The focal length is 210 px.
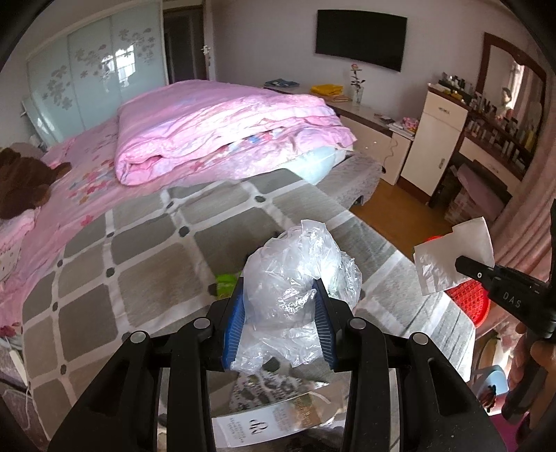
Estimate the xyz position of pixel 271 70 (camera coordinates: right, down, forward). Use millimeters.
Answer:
(-75, -2101, 2206)

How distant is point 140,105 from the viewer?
1060 mm

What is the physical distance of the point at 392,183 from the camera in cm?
142.5

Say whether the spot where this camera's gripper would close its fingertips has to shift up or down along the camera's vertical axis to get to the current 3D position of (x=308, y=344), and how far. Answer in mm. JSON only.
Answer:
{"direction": "down", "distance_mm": 27}

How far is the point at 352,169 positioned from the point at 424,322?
91.0cm

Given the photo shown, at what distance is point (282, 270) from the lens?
112mm

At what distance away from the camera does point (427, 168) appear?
114.6 cm

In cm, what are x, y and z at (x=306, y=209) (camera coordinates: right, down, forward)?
(4.4, -3.4, 32.2)

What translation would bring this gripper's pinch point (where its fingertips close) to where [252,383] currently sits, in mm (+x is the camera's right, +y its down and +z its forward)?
(-23, 105, 30)

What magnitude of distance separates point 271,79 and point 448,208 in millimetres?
2525

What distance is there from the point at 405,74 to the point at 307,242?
6.145ft

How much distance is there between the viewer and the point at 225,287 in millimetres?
215

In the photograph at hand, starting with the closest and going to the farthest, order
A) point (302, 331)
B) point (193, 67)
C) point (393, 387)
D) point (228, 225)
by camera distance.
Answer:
point (302, 331), point (393, 387), point (228, 225), point (193, 67)

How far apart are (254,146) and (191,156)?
23.0 cm

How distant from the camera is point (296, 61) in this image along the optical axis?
1852 mm

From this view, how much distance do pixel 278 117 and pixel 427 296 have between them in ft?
2.699

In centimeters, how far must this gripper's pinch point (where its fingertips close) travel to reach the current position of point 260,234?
15.9

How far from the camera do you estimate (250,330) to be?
0.366 ft

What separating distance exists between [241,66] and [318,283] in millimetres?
3645

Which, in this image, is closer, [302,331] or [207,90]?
[302,331]

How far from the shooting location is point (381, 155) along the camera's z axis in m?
1.376

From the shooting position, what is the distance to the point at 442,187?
118.4 centimetres

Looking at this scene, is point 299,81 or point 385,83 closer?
point 385,83

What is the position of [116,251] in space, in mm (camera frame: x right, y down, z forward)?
(-236, 28, 249)

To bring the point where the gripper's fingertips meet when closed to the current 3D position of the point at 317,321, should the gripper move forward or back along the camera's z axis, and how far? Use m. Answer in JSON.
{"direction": "back", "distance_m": 0.034}

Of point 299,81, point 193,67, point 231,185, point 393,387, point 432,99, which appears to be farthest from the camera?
point 193,67

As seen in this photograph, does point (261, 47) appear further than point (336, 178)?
Yes
